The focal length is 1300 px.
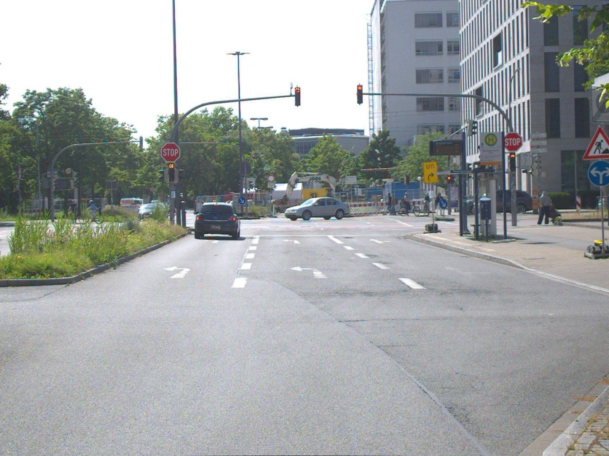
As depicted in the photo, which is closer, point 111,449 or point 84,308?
point 111,449

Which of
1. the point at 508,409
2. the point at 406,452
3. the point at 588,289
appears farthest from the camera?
the point at 588,289

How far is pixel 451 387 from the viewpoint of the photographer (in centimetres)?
1083

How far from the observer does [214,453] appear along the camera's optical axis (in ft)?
25.4

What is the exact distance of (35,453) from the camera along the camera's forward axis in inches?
308

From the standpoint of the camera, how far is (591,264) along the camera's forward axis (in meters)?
28.6

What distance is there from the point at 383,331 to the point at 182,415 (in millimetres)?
6475

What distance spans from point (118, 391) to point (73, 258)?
47.3 ft

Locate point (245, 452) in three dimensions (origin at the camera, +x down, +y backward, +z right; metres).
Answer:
(1.33, -7.77, -0.35)

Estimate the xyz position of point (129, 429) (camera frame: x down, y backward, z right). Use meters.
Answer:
(1.32, -8.55, -1.15)

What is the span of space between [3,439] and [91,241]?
1693 cm

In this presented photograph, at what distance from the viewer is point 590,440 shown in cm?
771

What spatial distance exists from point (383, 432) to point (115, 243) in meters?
22.4

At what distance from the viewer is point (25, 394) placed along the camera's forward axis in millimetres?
10061

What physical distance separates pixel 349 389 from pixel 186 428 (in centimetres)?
222

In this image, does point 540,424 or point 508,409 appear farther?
point 508,409

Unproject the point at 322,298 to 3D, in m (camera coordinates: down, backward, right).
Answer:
(1.08, -20.09, 0.28)

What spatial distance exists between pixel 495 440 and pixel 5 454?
3.03m

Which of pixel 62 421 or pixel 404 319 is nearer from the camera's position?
pixel 62 421

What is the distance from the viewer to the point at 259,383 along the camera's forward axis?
10867mm

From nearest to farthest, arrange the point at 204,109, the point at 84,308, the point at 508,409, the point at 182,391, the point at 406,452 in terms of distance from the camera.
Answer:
the point at 406,452, the point at 508,409, the point at 182,391, the point at 84,308, the point at 204,109

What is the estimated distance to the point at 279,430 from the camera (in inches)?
338

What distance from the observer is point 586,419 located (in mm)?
9035
